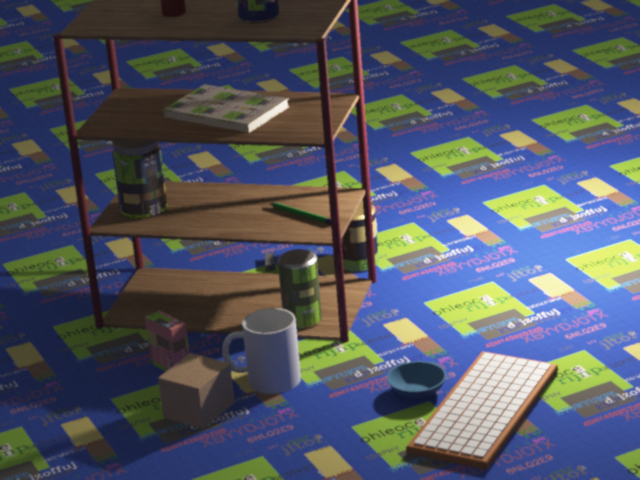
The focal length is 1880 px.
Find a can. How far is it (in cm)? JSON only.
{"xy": [300, 286], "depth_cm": 312.0}
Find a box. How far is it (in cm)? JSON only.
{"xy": [166, 340], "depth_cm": 304.0}
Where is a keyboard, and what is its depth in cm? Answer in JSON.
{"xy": [482, 410], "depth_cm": 286.4}
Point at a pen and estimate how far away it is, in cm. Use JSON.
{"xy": [301, 213], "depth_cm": 314.0}
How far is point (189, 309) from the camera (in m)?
3.254
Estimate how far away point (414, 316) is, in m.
3.183
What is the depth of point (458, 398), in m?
2.901
